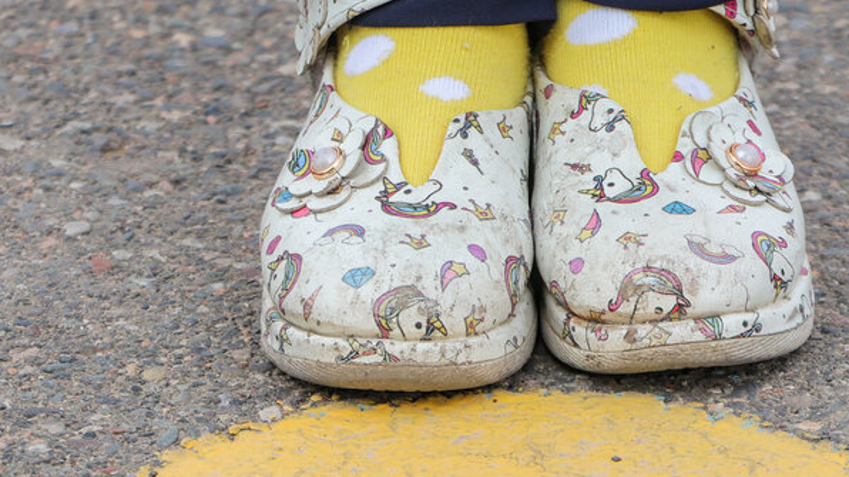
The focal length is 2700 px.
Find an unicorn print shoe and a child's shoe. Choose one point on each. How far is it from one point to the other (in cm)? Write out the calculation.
Unicorn print shoe: at (398, 252), depth ≈ 71.2 cm
Child's shoe: at (667, 212), depth ≈ 72.4 cm
Offset across the image ≈ 7.3 cm
Depth offset = 72.4 - 71.2 = 1.2 cm
Straight-line distance = √(offset across the image² + depth offset²) = √(7.3² + 1.2²) = 7.4 cm
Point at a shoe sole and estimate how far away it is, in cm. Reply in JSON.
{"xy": [403, 372], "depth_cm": 71.3}
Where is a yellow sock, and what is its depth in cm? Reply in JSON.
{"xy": [430, 80], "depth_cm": 74.0}
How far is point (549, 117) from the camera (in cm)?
75.3
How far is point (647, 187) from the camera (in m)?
0.73
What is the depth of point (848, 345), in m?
0.75
